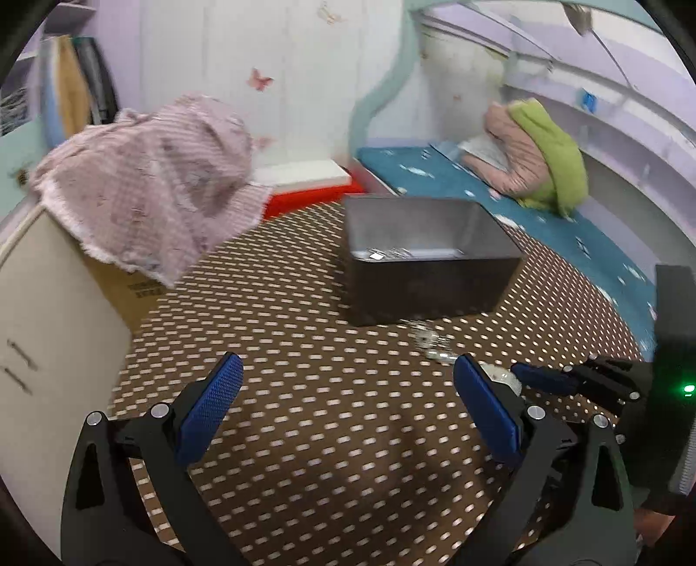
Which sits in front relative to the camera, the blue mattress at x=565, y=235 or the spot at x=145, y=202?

the spot at x=145, y=202

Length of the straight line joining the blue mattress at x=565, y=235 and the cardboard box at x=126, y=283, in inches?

70.9 in

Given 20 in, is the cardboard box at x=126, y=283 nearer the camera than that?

nope

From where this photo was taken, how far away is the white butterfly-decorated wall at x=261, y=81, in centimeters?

99.4 cm

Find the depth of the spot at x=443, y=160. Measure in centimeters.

138.5 cm

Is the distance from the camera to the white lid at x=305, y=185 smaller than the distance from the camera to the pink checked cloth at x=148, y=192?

nope

